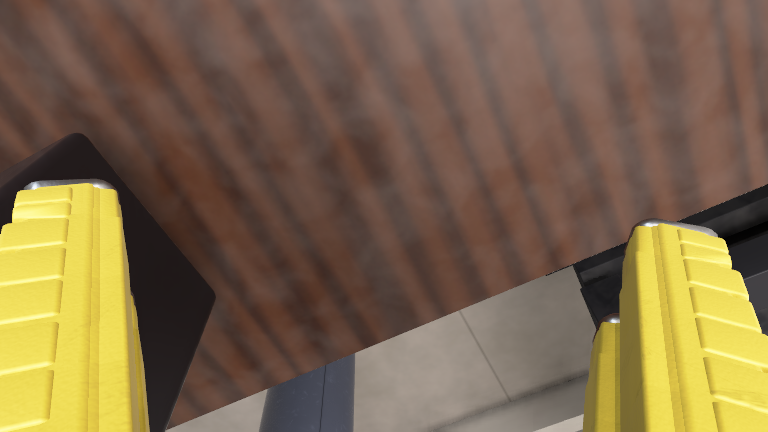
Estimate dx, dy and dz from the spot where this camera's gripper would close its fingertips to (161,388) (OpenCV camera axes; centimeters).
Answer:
(-13.2, 9.0, 19.0)

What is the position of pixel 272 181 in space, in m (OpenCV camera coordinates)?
(-0.097, -0.030, 0.486)

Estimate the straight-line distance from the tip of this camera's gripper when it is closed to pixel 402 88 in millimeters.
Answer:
326

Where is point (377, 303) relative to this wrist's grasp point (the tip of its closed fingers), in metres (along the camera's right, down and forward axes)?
(-0.005, 0.072, 0.408)

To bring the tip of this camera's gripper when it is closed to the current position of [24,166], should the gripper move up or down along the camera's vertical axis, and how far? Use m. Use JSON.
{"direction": "up", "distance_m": 0.044}

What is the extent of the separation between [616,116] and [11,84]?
1.603 feet

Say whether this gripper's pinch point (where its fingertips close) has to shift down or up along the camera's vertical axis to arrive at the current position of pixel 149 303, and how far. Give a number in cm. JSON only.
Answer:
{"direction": "down", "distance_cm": 4.2}

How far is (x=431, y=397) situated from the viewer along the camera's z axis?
171.1cm

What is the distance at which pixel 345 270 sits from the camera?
534mm

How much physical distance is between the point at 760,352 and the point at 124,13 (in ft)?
1.468

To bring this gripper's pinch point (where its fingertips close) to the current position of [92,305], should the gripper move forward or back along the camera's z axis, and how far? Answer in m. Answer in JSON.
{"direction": "back", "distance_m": 0.055}

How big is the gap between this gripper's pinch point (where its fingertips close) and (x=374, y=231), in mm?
368

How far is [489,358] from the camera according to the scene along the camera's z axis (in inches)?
64.55

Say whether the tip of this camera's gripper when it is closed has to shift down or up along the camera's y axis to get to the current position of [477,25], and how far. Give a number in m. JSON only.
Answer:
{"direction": "up", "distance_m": 0.160}

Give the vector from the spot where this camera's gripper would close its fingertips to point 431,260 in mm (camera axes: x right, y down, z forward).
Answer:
(47, 28, 385)

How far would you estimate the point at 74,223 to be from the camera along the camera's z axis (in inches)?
4.37

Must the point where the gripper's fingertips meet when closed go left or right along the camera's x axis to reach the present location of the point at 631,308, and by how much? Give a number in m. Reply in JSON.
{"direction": "right", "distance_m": 0.052}

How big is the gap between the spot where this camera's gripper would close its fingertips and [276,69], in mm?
331

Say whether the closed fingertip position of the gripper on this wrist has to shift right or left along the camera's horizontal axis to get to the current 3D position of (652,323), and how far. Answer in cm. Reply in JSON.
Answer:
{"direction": "right", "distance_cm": 5.1}

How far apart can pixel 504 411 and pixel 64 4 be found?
1618mm
